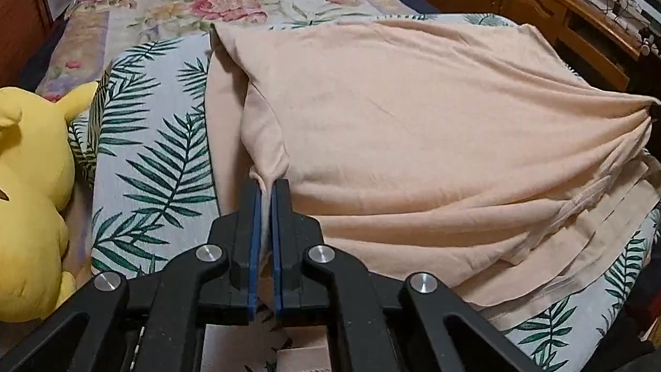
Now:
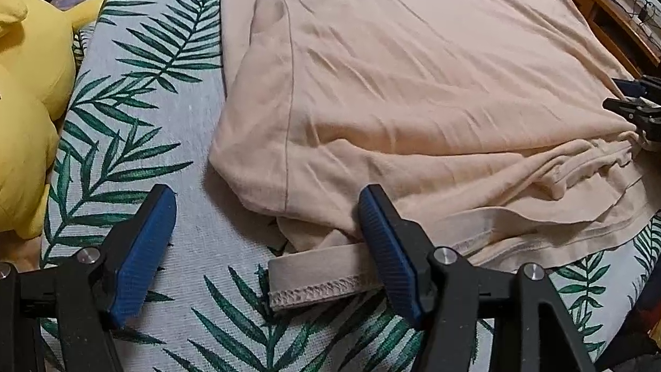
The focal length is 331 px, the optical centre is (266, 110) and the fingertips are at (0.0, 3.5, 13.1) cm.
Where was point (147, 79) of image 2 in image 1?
[155, 215]
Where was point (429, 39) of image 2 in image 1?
[402, 128]
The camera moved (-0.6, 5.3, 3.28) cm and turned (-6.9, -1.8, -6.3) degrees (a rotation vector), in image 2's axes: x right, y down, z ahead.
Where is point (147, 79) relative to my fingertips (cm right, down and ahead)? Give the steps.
In image 1: (155, 215)
Lens distortion: too large to triangulate
Depth by eye ≈ 17.4 cm
Right of the camera ≈ -6.6 cm
Down from the camera ≈ -1.7 cm
Offset = (right, down, depth) - fingertips = (-6.6, -1.7, 17.4) - (0.0, 3.5, 13.1) = (-6.6, -5.2, 4.3) cm
Between the fingers? no
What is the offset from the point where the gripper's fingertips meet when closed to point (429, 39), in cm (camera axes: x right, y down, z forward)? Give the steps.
In image 1: (402, 128)
Lens distortion: too large to triangulate
Depth by eye ≈ 19.6 cm
Right of the camera ≈ 10.7 cm
Down from the camera ≈ -4.7 cm
Offset = (right, down, depth) - fingertips = (10.7, -4.7, 19.6) - (0.0, 3.5, 13.1) = (10.7, -8.2, 6.5) cm
Between the fingers? no
